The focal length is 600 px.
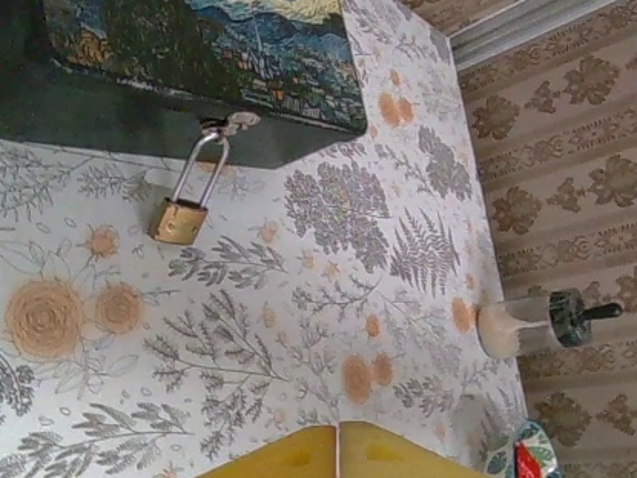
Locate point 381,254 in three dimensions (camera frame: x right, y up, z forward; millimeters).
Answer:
(59, -14, 565)

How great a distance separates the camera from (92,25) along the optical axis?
0.865 feet

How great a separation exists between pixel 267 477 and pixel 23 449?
0.827 feet

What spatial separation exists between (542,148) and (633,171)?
122 mm

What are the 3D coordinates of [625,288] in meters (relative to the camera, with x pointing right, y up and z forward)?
(0.379, -0.061, 0.729)

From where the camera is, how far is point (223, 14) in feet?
1.098

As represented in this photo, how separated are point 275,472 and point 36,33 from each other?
0.230 metres

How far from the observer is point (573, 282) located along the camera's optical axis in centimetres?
77.1

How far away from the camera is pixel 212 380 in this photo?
374 mm

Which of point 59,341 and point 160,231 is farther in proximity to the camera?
point 160,231

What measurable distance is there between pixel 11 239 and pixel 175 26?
0.442 feet

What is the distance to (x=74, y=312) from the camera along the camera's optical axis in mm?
316

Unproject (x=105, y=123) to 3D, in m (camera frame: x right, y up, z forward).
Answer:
(-0.111, 0.060, 0.313)

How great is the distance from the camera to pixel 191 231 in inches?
14.56

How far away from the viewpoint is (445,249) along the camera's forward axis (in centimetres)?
67.4

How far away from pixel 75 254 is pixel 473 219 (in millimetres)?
547

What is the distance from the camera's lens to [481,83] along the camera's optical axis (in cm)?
88.4

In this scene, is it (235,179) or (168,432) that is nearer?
(168,432)

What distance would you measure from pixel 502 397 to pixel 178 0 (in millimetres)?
573

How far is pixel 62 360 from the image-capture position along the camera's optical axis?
303 millimetres

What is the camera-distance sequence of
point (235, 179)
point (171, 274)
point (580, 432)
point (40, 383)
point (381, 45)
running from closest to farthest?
point (40, 383)
point (171, 274)
point (235, 179)
point (381, 45)
point (580, 432)

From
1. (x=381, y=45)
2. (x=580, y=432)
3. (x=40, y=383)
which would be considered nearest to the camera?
(x=40, y=383)

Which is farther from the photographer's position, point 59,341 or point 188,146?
point 188,146
